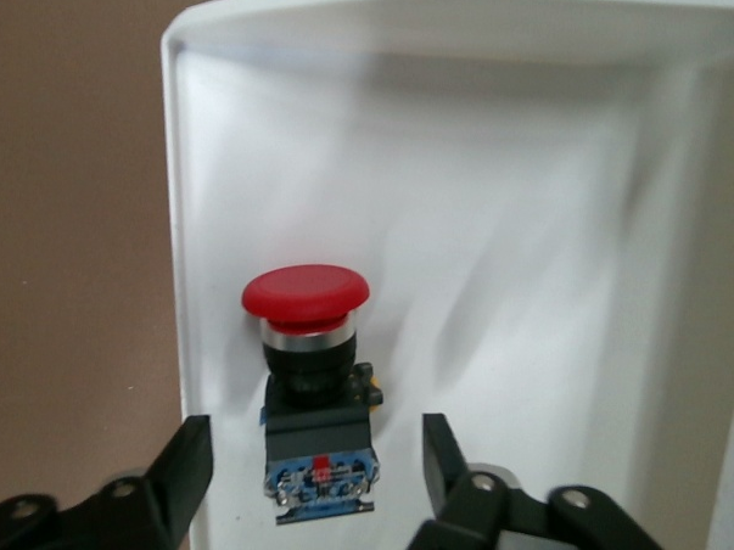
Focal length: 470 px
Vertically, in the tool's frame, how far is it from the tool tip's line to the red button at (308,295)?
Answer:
Up 2.1 inches.
